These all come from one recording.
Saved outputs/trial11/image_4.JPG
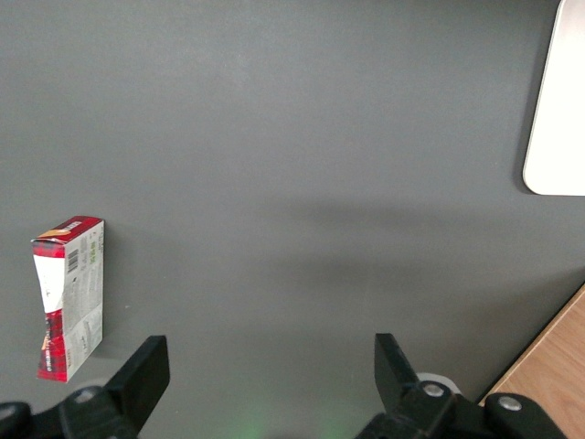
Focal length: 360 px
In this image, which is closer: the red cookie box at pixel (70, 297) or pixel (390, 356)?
pixel (390, 356)
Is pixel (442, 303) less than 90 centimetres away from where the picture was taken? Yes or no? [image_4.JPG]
yes
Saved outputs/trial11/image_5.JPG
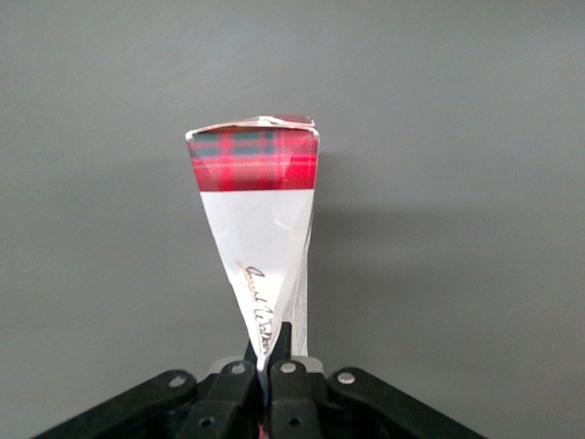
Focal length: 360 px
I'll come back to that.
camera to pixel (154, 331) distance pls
34.8 centimetres
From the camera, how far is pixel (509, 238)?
33.8 centimetres
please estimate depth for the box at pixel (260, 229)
12.9 centimetres
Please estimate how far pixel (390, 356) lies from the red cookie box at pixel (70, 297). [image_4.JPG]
48.3 centimetres
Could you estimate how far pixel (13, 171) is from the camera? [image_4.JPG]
50.1 centimetres
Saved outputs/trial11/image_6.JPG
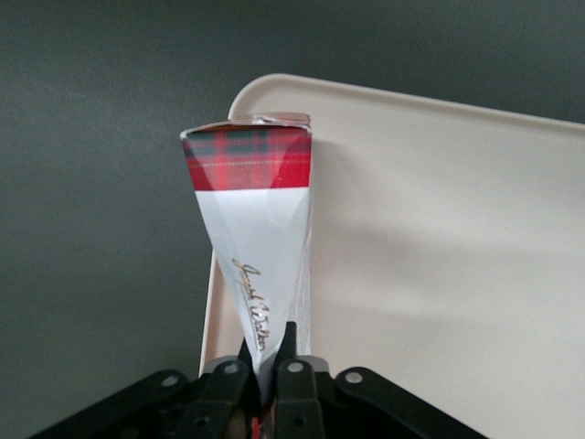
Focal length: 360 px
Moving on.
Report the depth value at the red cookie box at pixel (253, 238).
12.2 centimetres
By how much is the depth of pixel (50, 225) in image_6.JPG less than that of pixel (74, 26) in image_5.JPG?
4.6 centimetres
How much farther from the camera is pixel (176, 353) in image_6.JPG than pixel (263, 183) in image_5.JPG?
12.9 centimetres
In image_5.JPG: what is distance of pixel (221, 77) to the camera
29.7 centimetres
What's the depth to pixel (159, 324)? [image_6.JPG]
25.3 centimetres
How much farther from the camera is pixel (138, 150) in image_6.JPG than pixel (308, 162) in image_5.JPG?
10.7 centimetres
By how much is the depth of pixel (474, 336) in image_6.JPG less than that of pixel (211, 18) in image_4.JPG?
17.8 centimetres
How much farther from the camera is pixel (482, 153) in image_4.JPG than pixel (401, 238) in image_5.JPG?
15.6 centimetres
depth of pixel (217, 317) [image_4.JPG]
57.0 centimetres
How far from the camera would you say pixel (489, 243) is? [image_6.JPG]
25.7 centimetres
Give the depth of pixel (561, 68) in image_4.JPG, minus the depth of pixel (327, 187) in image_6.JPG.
21.1 centimetres
